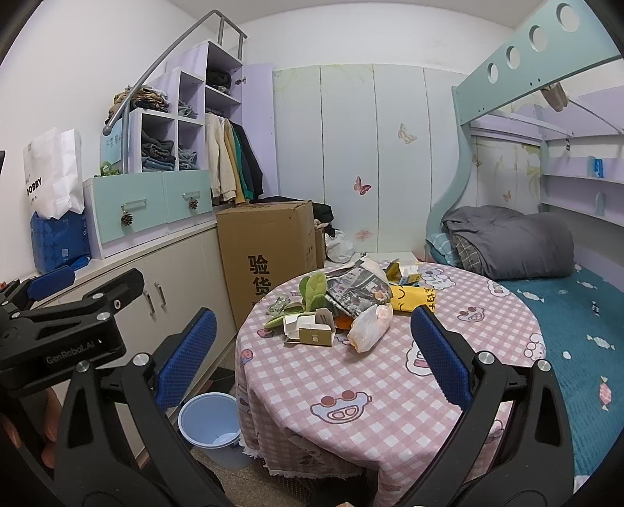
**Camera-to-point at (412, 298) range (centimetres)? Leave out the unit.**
39.0

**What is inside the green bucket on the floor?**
The bucket is light blue, not green, and looks empty.

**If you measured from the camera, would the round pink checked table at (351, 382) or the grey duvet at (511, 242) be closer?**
round pink checked table

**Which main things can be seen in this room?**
Table, bed, cardboard box, bucket, cabinets, shelves, clothes, bags, gripper arms

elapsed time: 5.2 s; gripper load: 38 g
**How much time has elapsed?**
5.2 s

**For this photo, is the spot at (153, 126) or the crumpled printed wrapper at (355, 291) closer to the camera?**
crumpled printed wrapper at (355, 291)

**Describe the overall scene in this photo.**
This is a small bedroom with a cluttered round table in the middle, covered by a checked cloth. A bed with bedding is on the right, while cabinets and shelves holding clothes line the left side. Dark gripper arms with blue pads reach in from the left and bottom.

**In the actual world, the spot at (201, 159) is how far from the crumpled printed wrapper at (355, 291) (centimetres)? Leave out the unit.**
122.3

